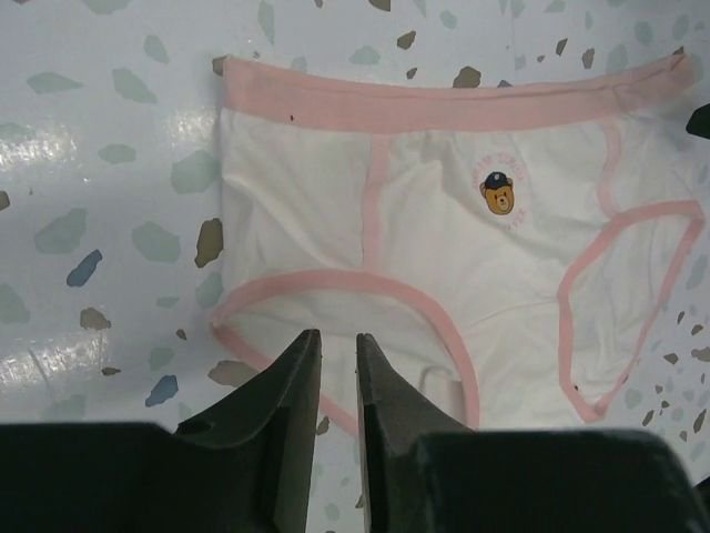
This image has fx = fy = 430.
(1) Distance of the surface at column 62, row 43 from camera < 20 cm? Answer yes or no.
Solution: Yes.
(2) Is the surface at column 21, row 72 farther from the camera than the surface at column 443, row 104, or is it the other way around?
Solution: The surface at column 443, row 104.
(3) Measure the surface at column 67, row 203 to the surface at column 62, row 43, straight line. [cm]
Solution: ~5.3 cm.
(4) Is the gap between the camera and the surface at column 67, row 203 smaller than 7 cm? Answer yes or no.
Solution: No.
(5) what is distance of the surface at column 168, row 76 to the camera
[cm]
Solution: ~15.8 cm.
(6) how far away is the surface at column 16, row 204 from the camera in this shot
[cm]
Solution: ~14.8 cm.
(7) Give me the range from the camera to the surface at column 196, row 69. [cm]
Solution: ~16.1 cm.
